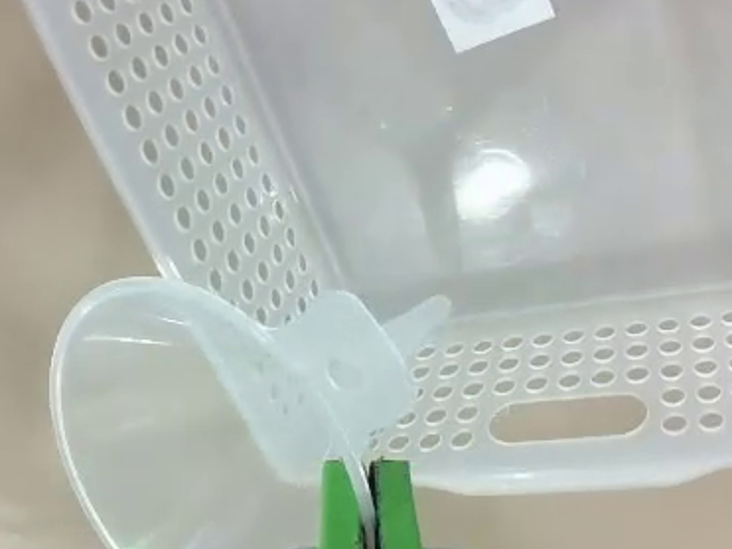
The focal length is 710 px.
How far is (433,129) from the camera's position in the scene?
0.253 meters

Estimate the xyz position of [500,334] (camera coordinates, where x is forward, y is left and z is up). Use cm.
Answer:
(28.8, -5.5, -2.4)

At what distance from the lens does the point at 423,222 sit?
27.5 centimetres

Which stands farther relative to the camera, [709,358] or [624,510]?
[624,510]

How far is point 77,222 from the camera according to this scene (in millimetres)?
328

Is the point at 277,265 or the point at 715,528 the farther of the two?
the point at 715,528

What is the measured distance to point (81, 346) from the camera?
0.543 feet

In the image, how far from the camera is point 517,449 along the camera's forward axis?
23.3cm

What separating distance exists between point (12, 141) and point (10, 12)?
0.065 metres

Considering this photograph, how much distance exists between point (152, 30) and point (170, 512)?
0.154m

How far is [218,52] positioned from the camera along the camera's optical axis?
0.836 ft

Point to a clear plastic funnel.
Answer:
[174, 431]

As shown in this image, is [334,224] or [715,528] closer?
[334,224]

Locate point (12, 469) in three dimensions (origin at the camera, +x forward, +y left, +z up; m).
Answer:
(0.487, 0.270, -0.146)

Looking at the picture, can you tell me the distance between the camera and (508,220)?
0.264 metres

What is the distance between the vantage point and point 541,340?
0.278m

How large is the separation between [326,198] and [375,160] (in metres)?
0.027

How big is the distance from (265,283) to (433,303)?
6.7 centimetres
